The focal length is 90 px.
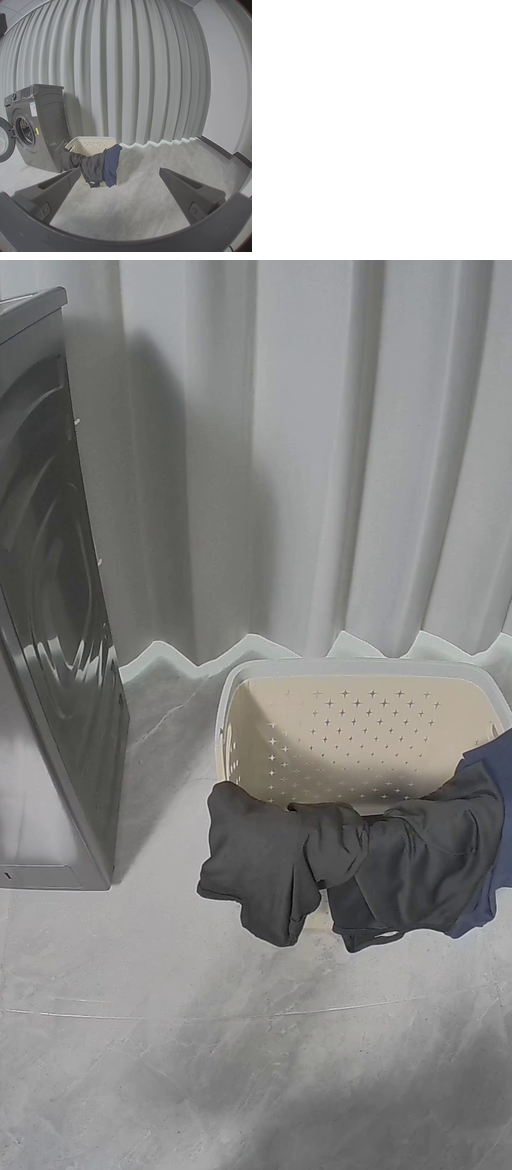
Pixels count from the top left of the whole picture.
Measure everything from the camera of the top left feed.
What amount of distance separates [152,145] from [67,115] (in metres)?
1.256

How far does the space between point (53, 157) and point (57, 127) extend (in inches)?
11.65

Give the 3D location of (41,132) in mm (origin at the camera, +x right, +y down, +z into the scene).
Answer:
(-655, 54, 472)

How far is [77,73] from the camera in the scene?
820 mm

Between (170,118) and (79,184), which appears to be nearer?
(79,184)

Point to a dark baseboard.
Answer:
(222,150)

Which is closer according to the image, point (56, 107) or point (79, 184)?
point (79, 184)

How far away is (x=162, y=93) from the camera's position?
102.8 cm

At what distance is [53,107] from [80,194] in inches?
30.98

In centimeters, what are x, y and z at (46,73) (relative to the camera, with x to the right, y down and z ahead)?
(-106.9, -73.1, 74.0)

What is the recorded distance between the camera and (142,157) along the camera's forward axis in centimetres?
101.3

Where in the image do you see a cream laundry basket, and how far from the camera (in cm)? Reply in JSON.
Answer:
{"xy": [90, 145], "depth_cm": 73.6}

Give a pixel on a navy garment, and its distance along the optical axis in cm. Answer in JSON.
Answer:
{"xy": [110, 162], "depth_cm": 47.1}

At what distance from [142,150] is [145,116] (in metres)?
0.463

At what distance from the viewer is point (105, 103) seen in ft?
3.327

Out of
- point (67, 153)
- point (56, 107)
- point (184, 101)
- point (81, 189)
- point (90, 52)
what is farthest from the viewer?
point (184, 101)

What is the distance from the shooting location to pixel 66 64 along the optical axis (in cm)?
73.5

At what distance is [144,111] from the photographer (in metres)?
1.081

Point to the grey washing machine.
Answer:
[38, 121]

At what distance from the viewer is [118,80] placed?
2.988ft

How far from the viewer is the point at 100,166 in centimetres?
46.4
